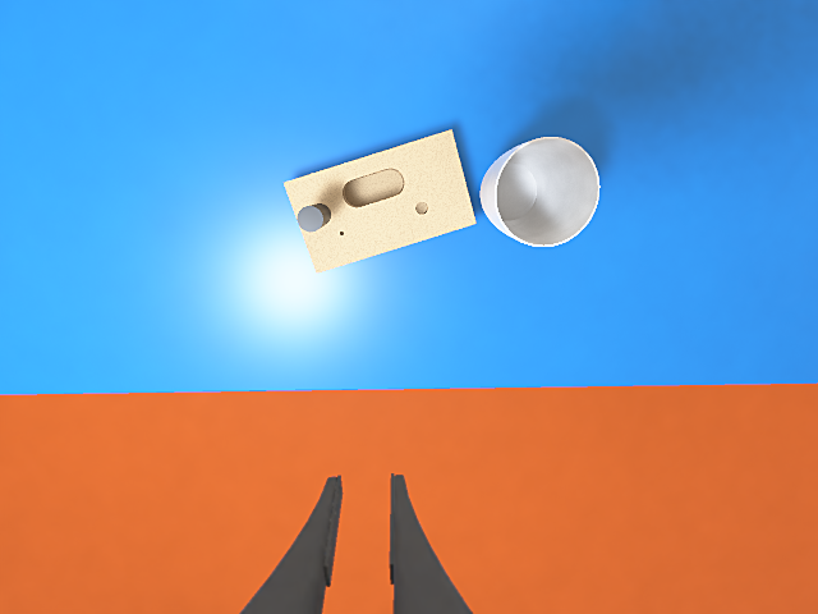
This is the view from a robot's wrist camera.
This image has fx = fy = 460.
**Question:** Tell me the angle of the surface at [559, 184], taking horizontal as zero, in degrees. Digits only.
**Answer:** 82

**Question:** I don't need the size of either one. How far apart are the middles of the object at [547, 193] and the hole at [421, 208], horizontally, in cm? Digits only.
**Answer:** 9.6

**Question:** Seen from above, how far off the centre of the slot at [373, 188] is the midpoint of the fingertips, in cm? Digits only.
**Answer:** 7.0

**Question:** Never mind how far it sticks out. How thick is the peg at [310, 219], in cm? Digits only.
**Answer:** 2.1

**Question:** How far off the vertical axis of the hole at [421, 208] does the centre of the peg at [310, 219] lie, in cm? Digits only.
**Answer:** 9.8

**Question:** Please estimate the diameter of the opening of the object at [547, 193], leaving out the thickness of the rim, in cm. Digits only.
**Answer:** 8.4

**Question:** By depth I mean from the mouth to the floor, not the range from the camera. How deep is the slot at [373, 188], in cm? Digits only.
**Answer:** 3.1

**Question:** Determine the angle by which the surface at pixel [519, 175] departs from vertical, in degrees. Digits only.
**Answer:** 90

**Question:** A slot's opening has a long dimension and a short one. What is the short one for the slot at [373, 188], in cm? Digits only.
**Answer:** 2.7

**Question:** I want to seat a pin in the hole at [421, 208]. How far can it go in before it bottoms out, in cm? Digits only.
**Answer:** 1.0

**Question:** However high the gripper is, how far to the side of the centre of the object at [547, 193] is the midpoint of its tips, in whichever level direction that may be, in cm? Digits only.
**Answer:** 15.4

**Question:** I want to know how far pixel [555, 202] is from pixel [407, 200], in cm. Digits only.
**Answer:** 14.5

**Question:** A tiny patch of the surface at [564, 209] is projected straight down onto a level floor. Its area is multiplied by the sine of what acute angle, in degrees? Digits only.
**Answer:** 6

